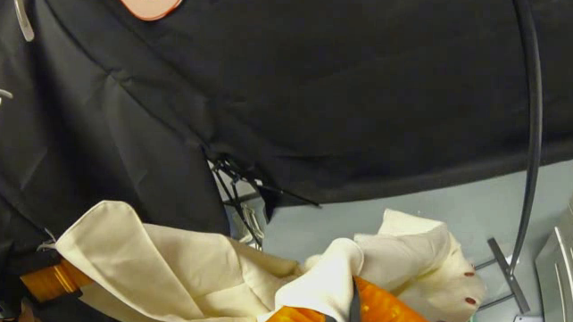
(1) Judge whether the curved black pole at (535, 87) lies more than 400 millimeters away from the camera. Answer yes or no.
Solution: no
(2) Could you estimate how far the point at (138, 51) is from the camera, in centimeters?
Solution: 80 centimeters
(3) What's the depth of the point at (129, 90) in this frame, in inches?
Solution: 34 inches
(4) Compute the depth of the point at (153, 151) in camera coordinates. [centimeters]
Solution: 100 centimeters
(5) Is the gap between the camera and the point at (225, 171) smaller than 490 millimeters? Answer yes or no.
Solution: no
